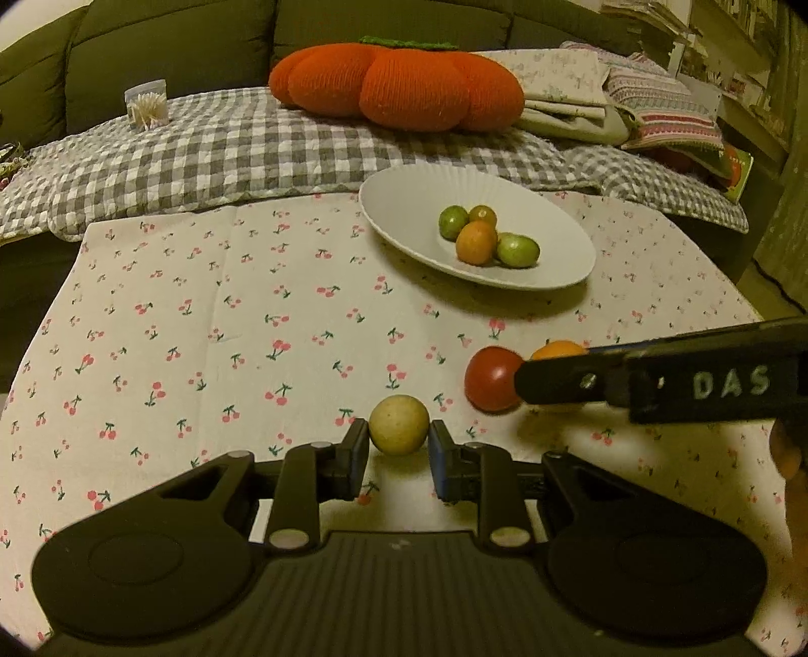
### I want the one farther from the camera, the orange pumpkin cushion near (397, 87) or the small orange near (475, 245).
orange pumpkin cushion

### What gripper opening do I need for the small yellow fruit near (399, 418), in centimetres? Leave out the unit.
2.4

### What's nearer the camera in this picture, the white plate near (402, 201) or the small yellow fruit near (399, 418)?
small yellow fruit

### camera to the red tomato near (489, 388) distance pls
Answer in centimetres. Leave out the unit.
20.1

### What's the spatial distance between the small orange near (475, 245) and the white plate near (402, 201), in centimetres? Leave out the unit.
9.1

